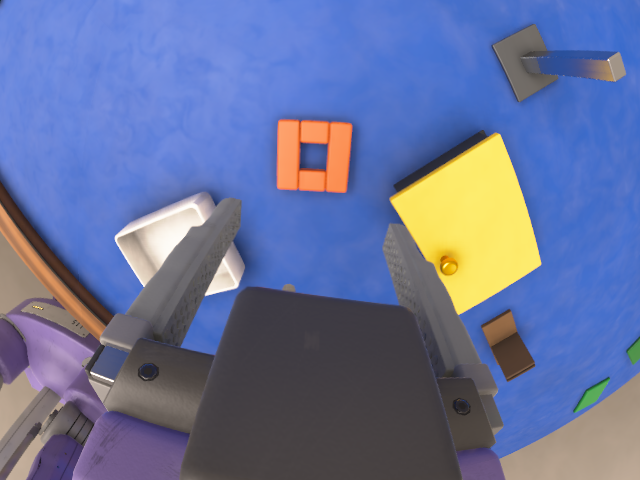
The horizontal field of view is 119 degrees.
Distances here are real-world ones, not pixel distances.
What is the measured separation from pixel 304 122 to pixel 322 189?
71 millimetres

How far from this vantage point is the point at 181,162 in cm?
31.0

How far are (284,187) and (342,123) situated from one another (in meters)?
0.087

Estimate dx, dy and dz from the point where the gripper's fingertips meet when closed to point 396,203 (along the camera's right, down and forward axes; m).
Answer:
(0.076, -0.026, 0.119)

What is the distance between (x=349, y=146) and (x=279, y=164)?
72 millimetres

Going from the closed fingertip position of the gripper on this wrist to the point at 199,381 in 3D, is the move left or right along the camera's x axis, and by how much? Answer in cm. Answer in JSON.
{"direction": "left", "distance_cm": 2.1}

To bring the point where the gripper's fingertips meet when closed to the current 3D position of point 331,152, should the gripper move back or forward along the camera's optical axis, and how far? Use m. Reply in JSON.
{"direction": "forward", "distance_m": 0.125}

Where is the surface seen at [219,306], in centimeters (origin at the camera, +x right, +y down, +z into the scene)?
(-14.0, 9.2, 40.7)

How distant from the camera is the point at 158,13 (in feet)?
0.749

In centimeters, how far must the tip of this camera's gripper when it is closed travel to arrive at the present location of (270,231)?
18.9

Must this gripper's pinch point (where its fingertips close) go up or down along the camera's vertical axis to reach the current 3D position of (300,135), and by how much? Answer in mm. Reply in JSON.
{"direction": "up", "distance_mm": 93}

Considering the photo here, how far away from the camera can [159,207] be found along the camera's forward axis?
336 mm

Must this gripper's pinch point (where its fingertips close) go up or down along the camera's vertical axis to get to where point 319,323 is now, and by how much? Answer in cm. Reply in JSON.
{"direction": "down", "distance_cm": 2.1}

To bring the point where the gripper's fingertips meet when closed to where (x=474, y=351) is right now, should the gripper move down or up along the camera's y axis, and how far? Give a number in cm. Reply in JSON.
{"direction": "down", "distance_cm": 4.4}

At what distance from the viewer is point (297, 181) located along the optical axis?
309 mm

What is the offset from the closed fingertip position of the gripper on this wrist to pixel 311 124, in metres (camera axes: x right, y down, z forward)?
(-0.005, -0.101, 0.112)

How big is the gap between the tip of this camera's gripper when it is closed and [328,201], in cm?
16.6

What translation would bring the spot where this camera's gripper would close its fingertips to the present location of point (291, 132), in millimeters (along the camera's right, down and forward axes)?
(-24, -95, 116)

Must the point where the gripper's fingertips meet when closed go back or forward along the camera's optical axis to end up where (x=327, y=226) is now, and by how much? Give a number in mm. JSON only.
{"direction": "forward", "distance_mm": 177}

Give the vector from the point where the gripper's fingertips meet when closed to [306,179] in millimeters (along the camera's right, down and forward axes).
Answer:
(-10, -52, 139)
